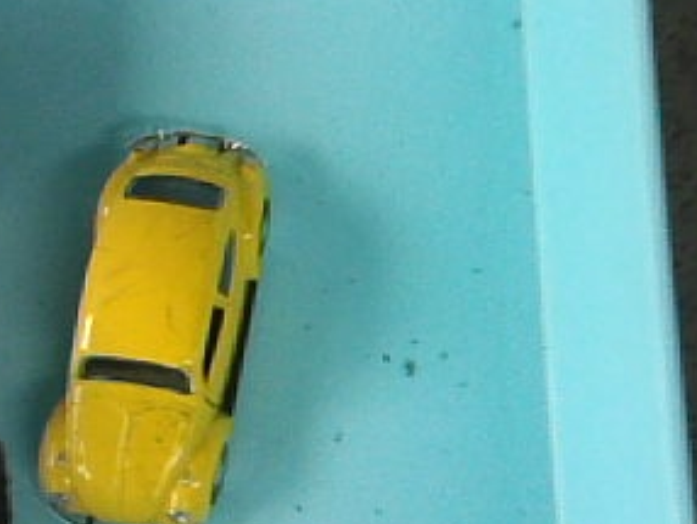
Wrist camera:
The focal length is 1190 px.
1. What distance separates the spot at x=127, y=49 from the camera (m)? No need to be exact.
about 0.36 meters
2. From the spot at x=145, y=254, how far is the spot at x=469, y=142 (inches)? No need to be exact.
about 4 inches
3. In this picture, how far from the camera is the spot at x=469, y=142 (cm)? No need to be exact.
about 35 centimeters
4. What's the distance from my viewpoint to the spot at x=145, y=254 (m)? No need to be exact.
about 0.31 meters
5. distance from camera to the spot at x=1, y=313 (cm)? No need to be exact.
about 35 centimeters
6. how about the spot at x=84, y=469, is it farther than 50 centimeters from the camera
no
